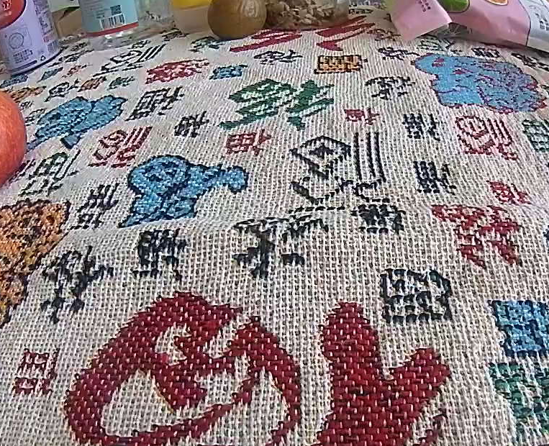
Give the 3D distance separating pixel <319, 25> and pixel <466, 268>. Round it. Roughly 29 cm in a straight line.
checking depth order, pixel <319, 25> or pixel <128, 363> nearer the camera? Pixel <128, 363> is closest.
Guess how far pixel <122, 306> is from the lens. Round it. Maybe 15 cm.
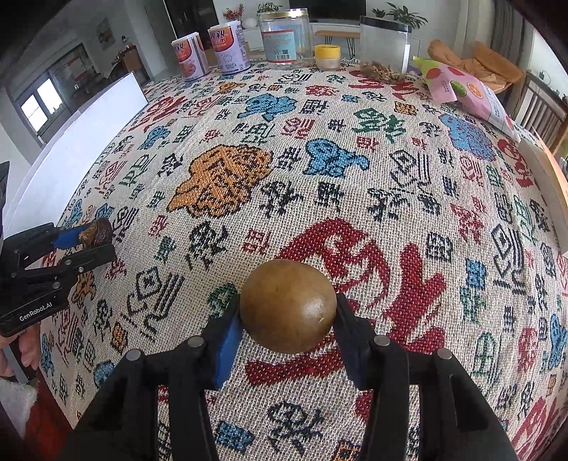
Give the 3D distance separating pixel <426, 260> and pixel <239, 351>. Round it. Roughly 14 cm in a straight line.
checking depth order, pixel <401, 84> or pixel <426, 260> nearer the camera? Pixel <426, 260> is closest.
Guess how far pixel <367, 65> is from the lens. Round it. Maybe 25 cm.
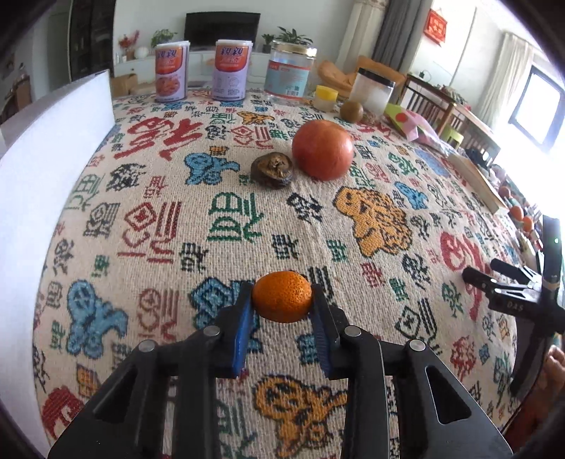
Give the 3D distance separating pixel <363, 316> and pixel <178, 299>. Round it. Roughly 13 cm in a straight line.
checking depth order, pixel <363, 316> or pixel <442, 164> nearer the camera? Pixel <363, 316> is closest.
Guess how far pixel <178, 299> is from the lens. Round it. Maybe 13 cm.
